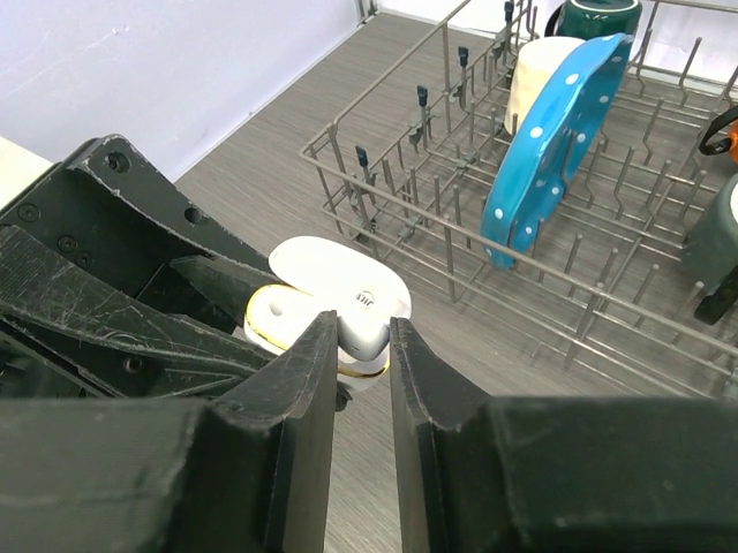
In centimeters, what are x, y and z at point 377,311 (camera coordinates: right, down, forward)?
(0.2, 1.2, 15.4)

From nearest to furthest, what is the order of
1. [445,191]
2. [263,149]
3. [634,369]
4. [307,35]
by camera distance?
[634,369] → [445,191] → [263,149] → [307,35]

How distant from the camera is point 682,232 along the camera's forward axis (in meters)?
0.447

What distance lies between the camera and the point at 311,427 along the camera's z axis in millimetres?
77

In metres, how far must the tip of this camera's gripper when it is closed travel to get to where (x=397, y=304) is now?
0.016

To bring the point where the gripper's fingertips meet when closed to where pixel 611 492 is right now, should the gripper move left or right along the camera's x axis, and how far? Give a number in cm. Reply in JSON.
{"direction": "right", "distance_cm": 1.9}

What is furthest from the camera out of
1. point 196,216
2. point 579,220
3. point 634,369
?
point 579,220

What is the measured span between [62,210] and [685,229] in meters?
0.467

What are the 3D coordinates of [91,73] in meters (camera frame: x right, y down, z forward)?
(-0.353, -0.257, 0.565)

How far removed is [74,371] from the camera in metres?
0.159

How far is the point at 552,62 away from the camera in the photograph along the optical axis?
17.31 inches

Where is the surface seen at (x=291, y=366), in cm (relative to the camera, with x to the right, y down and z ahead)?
(-1.7, 2.0, 9.8)

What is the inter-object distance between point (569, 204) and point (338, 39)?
58.4 cm

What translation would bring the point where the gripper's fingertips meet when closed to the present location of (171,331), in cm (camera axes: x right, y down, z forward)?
(-6.2, 0.0, -0.3)

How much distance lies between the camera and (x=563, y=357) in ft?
1.338

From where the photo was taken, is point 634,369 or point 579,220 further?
point 579,220

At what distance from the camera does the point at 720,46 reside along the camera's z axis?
52.7 cm

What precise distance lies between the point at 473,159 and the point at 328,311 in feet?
1.460

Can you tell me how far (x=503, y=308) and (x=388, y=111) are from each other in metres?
0.350

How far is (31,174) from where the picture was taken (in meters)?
0.157

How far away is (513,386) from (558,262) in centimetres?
14.4

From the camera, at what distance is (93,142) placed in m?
0.163

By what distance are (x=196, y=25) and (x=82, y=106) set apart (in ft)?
0.638

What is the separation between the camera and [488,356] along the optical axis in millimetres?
421

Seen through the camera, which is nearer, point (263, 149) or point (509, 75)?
point (509, 75)

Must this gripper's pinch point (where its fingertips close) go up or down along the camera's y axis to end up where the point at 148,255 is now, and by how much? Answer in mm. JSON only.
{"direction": "up", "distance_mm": 26}

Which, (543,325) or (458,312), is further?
(458,312)
